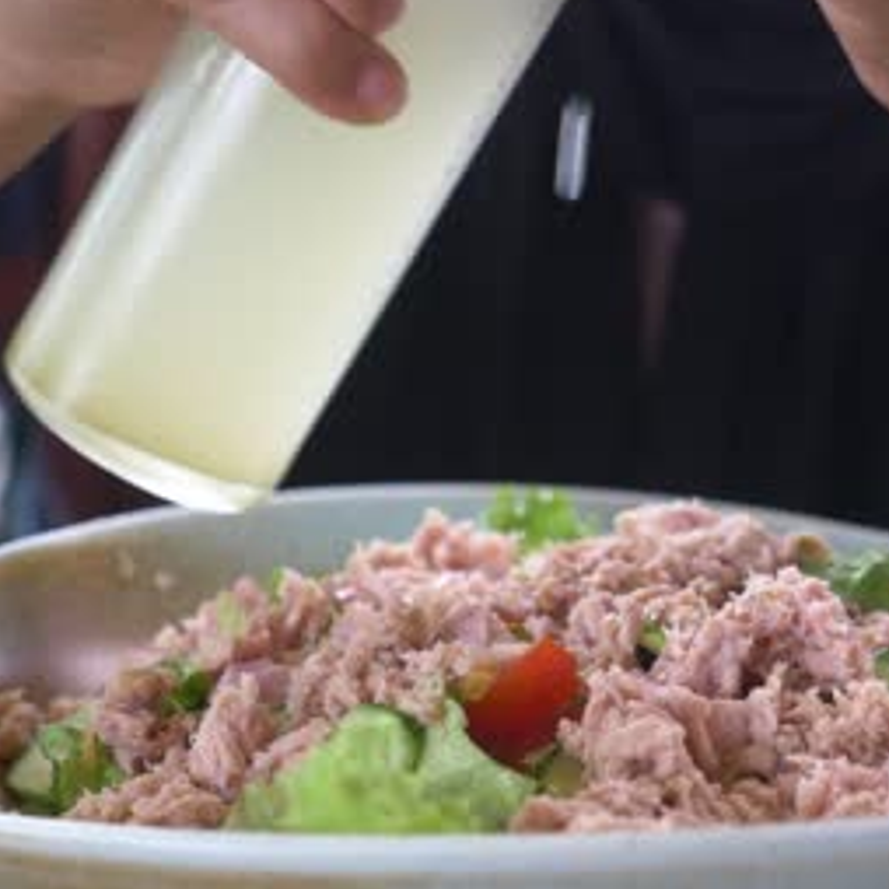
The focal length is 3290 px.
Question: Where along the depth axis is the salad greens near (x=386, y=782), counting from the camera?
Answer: about 49.9 cm

